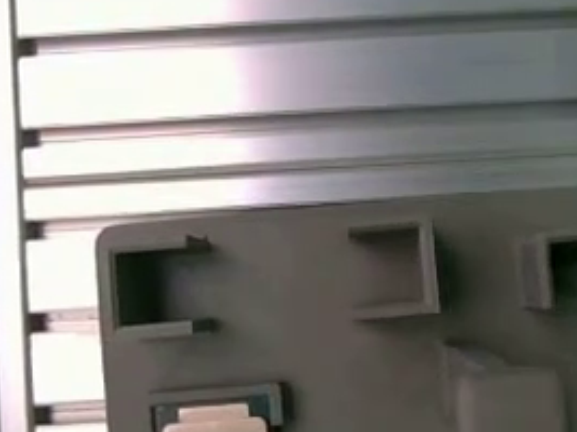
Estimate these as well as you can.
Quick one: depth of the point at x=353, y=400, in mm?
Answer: 357 millimetres or so.
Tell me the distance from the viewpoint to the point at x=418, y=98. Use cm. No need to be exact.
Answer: 37 centimetres.
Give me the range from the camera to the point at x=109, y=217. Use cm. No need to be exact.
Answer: Roughly 38 centimetres from the viewpoint.
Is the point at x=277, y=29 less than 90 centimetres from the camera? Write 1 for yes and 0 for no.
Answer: 1
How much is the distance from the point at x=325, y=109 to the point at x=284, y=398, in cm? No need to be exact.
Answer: Looks like 13 centimetres.
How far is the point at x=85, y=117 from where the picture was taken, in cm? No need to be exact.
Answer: Roughly 38 centimetres.
